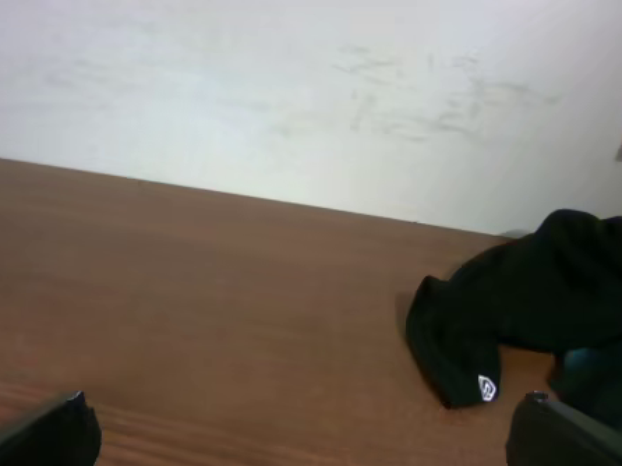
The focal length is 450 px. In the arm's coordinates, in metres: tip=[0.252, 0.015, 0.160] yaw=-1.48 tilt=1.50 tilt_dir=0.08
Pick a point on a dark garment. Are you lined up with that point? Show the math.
Dark garment: at (617, 293)
Spot straight below the gripper: below the picture
Offset right in the picture ≈ 0.288 m
Offset up in the picture ≈ 0.258 m
Picture right, in the arm's axes = (cos(yaw), sin(yaw)) = (cos(-1.48), sin(-1.48)) = (0.091, -0.996)
Picture up, in the arm's axes = (-sin(yaw), cos(yaw)) = (0.996, 0.091)
Move = offset right × picture right + offset up × picture up = 0.288 × (0.091, -0.996) + 0.258 × (0.996, 0.091) = (0.283, -0.263) m
Goal = tip + move = (0.252, 0.015) + (0.283, -0.263) = (0.535, -0.248) m
Distance to move = √(0.283² + (-0.263)²) = 0.386 m
Lined up (within 0.02 m)? 0.386 ≥ 0.02, so no
